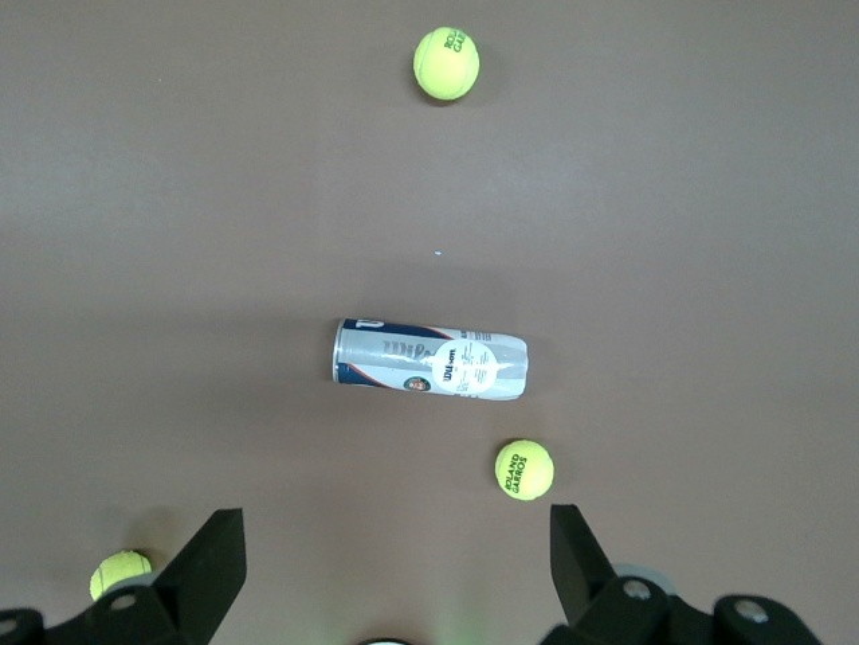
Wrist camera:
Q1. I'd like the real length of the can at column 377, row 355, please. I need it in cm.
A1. approx. 20.9 centimetres

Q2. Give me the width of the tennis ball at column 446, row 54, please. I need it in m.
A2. approx. 0.066 metres

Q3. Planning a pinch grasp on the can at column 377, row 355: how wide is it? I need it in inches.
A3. approx. 2.8 inches

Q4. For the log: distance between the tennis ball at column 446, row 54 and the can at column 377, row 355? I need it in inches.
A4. approx. 12.4 inches

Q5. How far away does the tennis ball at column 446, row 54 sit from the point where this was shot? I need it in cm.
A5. approx. 51.8 centimetres

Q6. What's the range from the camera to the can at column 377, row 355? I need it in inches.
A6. approx. 21.9 inches

